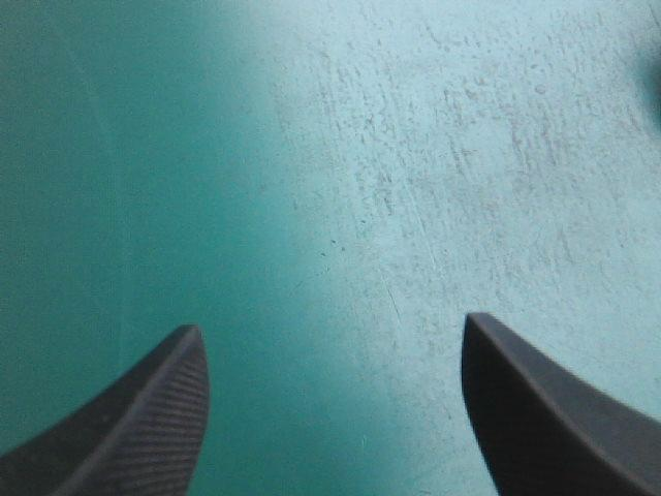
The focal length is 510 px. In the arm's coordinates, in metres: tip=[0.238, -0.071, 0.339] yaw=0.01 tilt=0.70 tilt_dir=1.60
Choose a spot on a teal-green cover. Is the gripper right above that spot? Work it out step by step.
Teal-green cover: pixel (156, 155)
Spot straight below the gripper: (340, 388)
Gap right in the picture ≈ -0.155 m
Gap up in the picture ≈ 0.202 m
Picture right, in the arm's axes = (cos(yaw), sin(yaw)) = (cos(0.01), sin(0.01)) = (1.000, 0.010)
Picture up, in the arm's axes = (-sin(yaw), cos(yaw)) = (-0.010, 1.000)
Move = gap right × picture right + gap up × picture up = -0.155 × (1.000, 0.010) + 0.202 × (-0.010, 1.000) = (-0.157, 0.200) m
Goal = tip + move = (0.238, -0.071) + (-0.157, 0.200) = (0.081, 0.129) m
Distance to move = √((-0.157)² + 0.200²) = 0.254 m
Lined up (within 0.02 m)? 0.254 ≥ 0.02, so no
